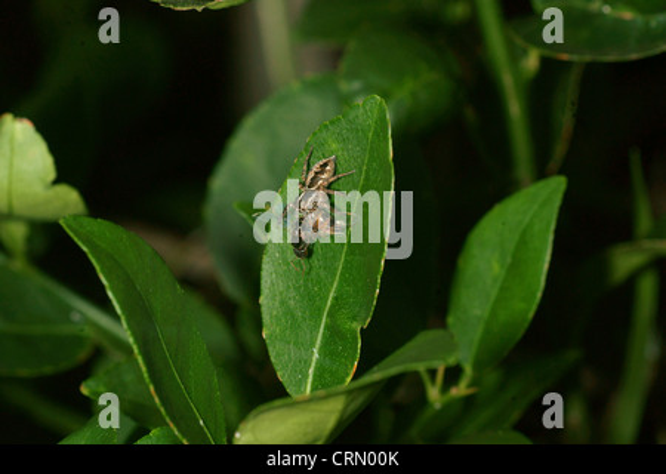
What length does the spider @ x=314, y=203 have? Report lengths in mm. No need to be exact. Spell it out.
sixteen millimetres
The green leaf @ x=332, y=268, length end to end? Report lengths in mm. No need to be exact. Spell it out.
forty-four millimetres
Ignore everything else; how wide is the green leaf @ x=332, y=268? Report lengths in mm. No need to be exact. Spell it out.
seventeen millimetres
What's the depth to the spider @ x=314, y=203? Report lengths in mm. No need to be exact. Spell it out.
one hundred seventy-seven millimetres
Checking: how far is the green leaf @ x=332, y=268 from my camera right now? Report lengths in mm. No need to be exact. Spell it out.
one hundred sixty-three millimetres
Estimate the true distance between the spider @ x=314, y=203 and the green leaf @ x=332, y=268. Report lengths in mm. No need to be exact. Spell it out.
seventeen millimetres
